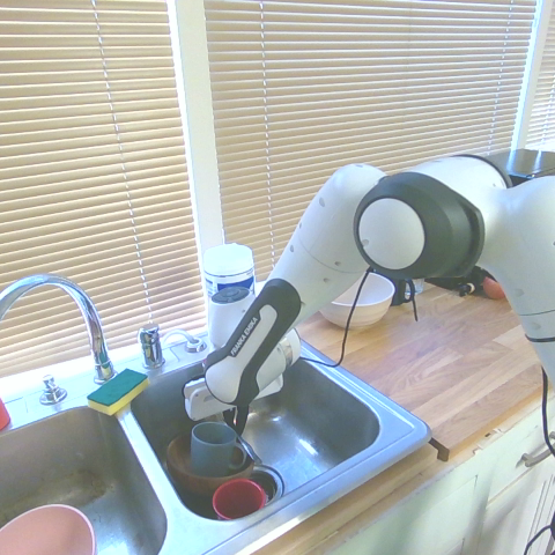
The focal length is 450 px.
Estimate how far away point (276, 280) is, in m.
0.60
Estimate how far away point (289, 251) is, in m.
0.60
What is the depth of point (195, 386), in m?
0.84
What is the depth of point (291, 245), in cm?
60.4
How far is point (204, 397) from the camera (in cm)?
85.4
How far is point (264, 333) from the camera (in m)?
0.62
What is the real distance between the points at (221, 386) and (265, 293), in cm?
17.9
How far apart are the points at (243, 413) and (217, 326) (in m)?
0.24
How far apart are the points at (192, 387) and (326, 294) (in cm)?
37.4
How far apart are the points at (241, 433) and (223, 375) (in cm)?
31.9
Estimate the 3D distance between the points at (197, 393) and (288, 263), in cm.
36.8
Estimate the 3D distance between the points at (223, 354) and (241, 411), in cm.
28.5
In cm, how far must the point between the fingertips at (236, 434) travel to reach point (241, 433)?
1.7
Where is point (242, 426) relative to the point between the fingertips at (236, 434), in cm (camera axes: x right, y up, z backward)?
1.3, 2.4, 2.0
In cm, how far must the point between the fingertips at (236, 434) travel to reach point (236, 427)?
3.5
